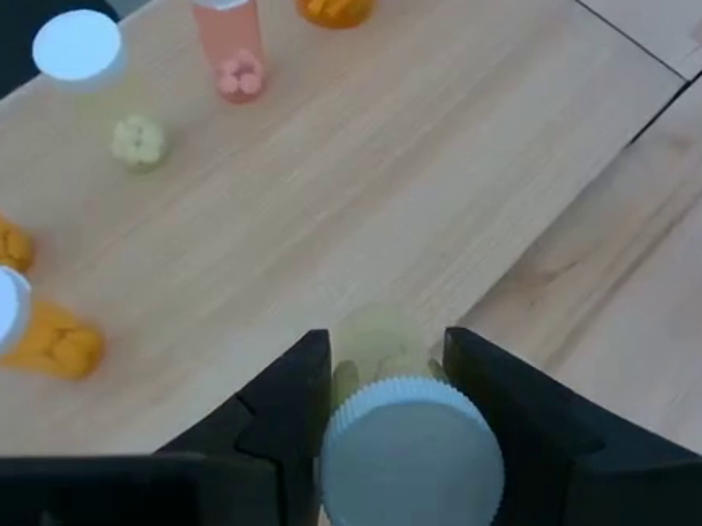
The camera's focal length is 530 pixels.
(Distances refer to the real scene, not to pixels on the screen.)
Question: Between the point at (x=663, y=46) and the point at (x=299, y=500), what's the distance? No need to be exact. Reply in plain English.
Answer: That's roughly 13 inches.

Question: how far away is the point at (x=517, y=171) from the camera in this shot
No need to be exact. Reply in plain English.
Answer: Depth: 9 inches.

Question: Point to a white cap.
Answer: (x=413, y=458)

